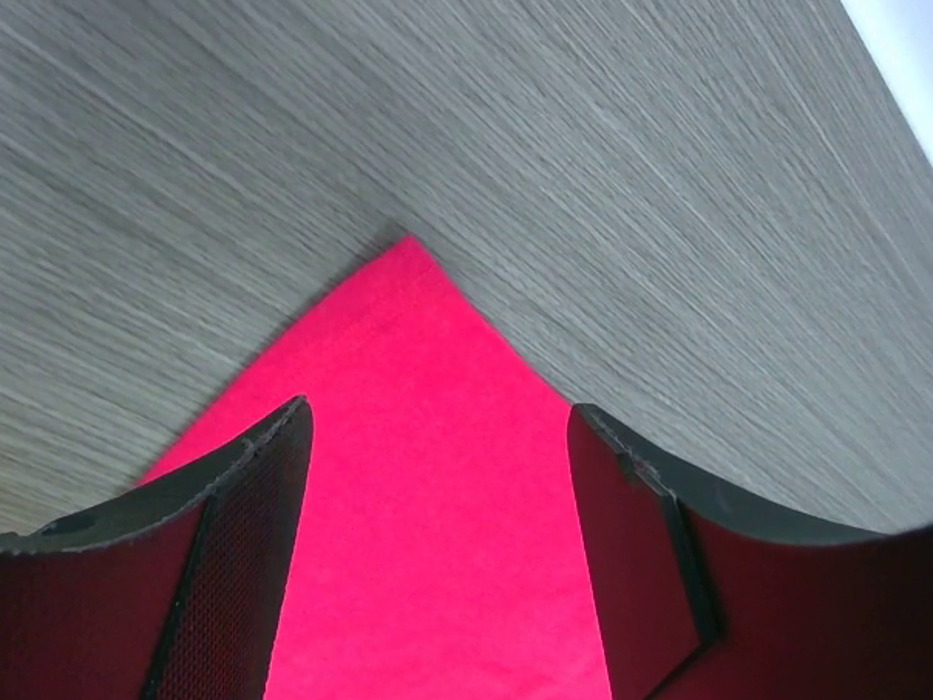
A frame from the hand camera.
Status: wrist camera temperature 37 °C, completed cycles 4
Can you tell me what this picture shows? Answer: Two dark gripper fingers reach in over a bright pink, cloth-like item lying on a grey, wood-grained surface.
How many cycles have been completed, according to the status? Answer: The status says 4 cycles have been completed.
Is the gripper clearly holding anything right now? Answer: No, its two fingers are apart and nothing is clearly gripped between them.
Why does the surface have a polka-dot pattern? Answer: It doesn't; it has streaky grain lines.
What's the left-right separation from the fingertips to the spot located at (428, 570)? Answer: 0.009 metres left
